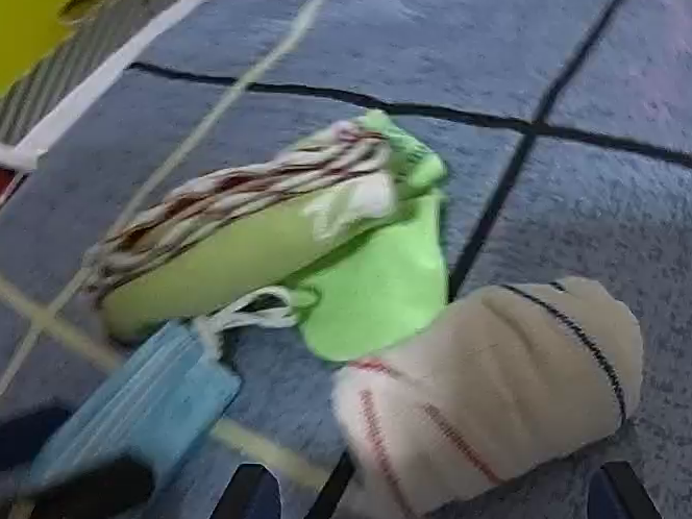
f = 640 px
In reality, the cloth seen at column 521, row 375 is five centimetres wide.
The actual length of the cloth seen at column 521, row 375 is close to eight centimetres.
